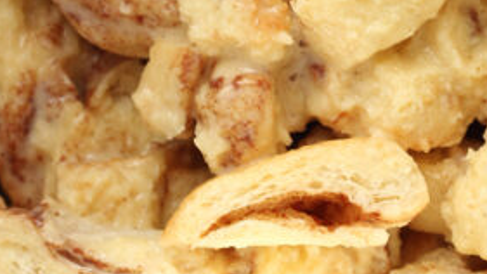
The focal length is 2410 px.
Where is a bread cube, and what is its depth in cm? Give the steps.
Location: (304, 198)
Edges: (167, 226), (422, 179)
Size in pixels = √((422 − 167)² + (226 − 179)²) = 259 px
Real size ≈ 4.6 cm
Distance = focal length × real size / size in pixels = 2410 × 4.6 / 259 = 42.8 cm
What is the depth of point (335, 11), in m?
0.431
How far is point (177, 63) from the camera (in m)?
0.443
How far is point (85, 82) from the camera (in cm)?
46.6
